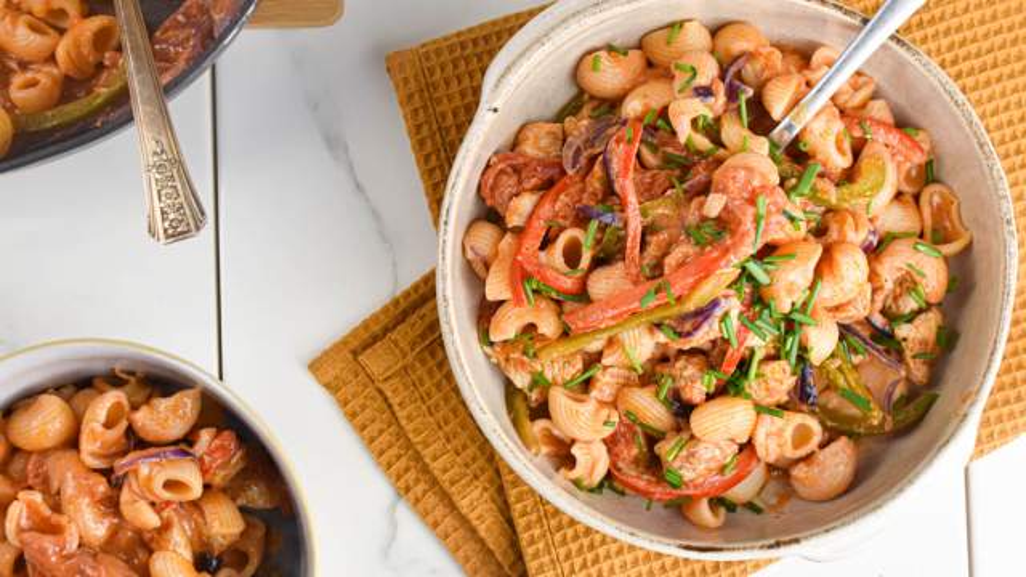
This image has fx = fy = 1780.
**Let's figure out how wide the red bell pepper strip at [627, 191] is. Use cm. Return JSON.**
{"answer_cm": 0.8}

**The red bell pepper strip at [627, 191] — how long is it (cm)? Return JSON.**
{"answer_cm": 5.7}

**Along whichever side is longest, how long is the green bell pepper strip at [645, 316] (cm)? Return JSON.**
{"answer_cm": 7.9}

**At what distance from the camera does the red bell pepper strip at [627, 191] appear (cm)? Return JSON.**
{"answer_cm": 65.6}

